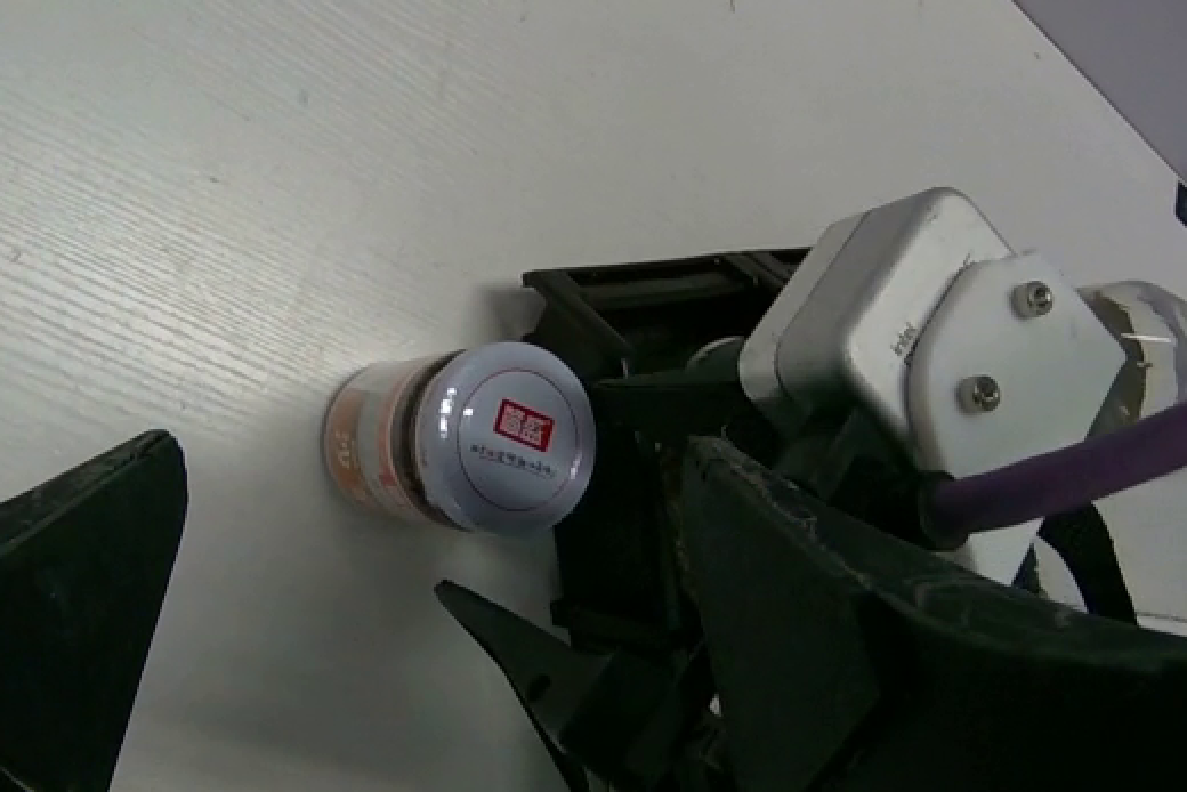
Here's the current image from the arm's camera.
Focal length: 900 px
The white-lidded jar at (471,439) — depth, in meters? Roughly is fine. 0.27
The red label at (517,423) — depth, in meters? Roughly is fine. 0.28
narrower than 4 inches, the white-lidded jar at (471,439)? yes
